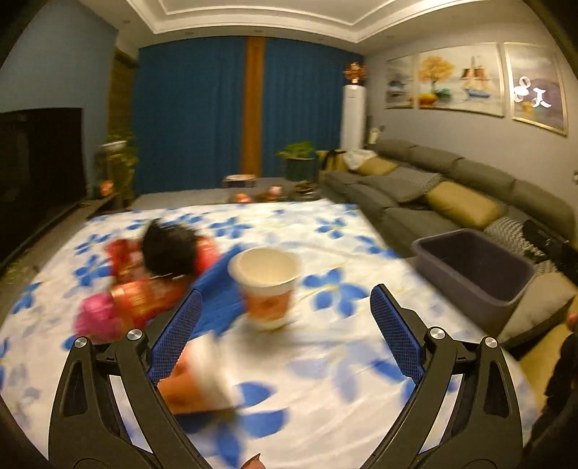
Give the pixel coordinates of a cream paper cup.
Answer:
(267, 281)

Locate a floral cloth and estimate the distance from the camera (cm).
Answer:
[361,224], 53.6 cm

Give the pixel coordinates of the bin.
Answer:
(473, 267)

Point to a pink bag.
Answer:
(94, 318)

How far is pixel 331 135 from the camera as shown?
317.4 centimetres

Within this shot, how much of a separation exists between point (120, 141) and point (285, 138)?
224.9cm

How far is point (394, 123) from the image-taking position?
8.107 feet

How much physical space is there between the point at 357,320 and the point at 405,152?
247.3 centimetres

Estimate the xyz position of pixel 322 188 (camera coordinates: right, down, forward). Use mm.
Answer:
(446, -521, 2694)

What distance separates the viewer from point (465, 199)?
4.033 ft

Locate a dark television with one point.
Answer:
(39, 169)

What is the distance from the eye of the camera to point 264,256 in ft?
0.829

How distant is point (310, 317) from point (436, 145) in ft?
8.125

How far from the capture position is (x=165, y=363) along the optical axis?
0.062m

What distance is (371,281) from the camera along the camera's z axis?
1.064 ft

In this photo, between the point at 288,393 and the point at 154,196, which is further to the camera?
the point at 154,196

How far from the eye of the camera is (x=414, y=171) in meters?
1.874

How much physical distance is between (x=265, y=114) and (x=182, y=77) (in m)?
1.385

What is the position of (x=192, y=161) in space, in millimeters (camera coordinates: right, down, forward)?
(-1358, -979, 2858)

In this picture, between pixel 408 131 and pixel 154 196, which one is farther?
pixel 154 196

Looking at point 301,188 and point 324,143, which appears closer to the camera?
point 301,188

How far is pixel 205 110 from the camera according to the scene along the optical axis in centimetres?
261.3
